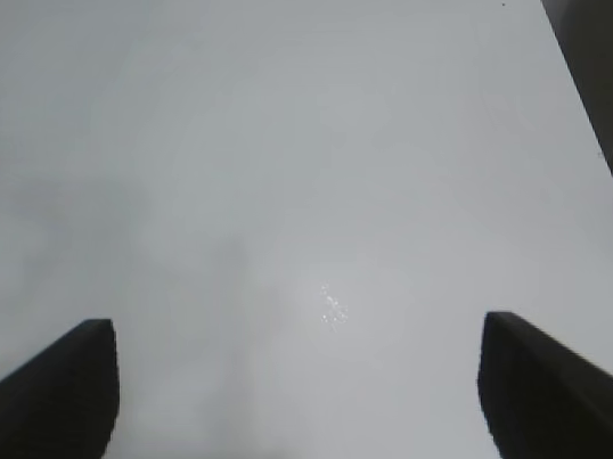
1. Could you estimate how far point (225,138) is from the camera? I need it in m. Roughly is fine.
0.45 metres
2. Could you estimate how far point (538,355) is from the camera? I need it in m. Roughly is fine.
0.10 metres
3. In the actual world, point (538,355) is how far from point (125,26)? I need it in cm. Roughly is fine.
52 centimetres
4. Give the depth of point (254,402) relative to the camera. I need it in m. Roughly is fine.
0.35 metres
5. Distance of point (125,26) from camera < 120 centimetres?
yes
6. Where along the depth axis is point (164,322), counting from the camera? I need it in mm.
373 millimetres
